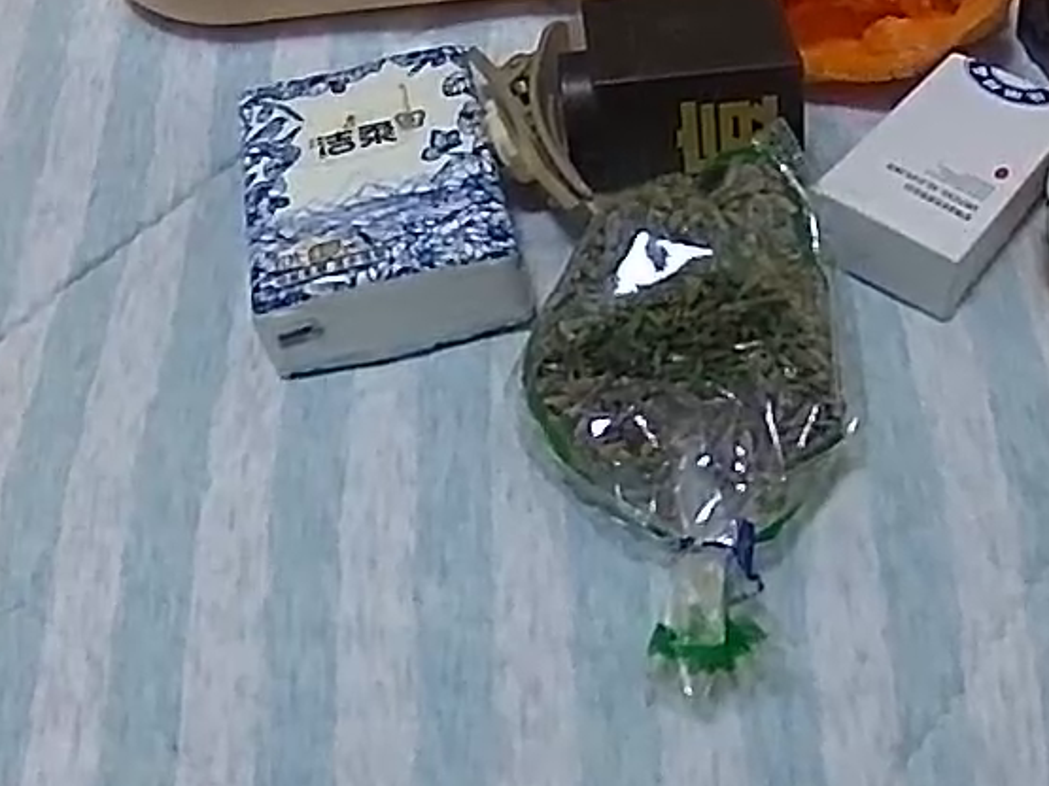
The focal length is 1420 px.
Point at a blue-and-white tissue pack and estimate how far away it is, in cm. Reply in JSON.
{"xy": [373, 189], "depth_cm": 25.1}
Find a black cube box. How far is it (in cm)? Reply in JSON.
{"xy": [687, 70], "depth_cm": 25.0}
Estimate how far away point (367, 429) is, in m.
0.245
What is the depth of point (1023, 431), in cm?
23.1
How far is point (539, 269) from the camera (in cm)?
26.4
